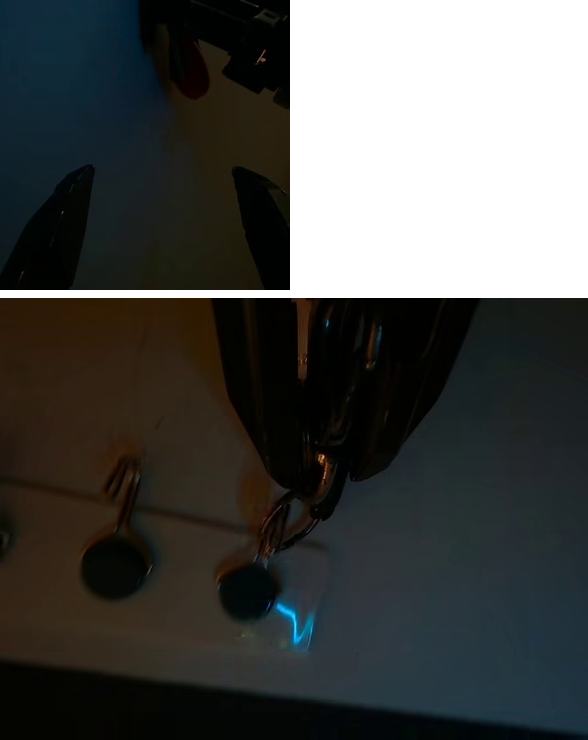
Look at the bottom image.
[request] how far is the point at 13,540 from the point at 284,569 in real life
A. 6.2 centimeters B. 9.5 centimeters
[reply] B
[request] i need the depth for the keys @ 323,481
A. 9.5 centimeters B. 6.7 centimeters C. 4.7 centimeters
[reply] A
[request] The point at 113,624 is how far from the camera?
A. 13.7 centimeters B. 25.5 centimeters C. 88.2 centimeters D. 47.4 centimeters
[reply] A
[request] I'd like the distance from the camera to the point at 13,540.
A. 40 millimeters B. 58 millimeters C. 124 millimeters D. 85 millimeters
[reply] C
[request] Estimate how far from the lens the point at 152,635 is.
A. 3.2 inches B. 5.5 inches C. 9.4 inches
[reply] B
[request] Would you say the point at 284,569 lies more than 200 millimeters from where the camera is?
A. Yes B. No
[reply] B
